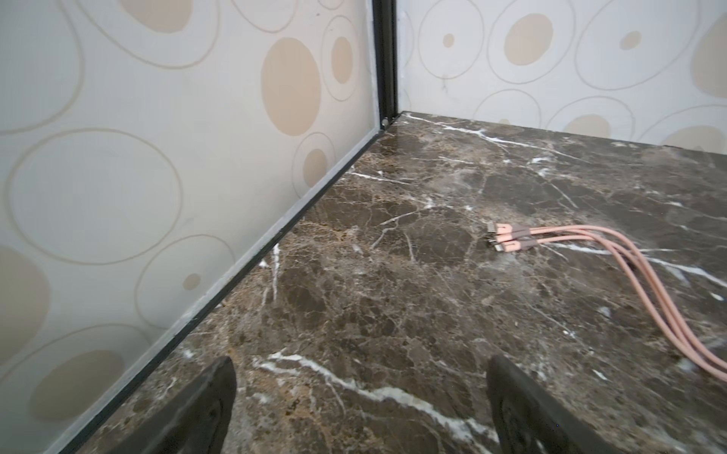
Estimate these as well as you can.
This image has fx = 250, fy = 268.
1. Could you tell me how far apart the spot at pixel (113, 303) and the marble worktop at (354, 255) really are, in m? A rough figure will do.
0.22 m
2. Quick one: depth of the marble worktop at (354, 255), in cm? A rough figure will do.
26 cm
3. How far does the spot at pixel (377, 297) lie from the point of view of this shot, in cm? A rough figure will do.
23 cm
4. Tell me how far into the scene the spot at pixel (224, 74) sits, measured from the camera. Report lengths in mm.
252 mm
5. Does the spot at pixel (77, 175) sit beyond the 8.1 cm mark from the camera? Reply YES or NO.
YES
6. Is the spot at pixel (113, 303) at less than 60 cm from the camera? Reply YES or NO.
YES
